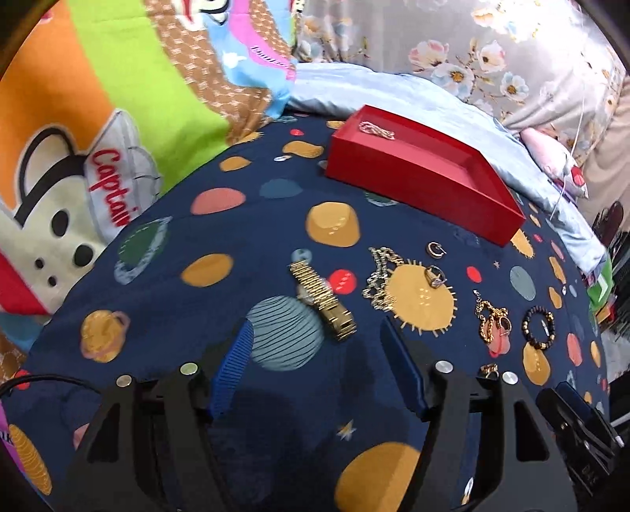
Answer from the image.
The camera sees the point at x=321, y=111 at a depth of 16 inches.
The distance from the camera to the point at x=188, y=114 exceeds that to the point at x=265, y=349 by 3 inches.
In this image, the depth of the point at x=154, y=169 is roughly 7 inches.
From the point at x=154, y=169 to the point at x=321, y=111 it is 13 inches.
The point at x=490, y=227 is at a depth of 9 inches.
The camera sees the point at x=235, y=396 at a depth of 4 inches.
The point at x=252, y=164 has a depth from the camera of 10 inches.
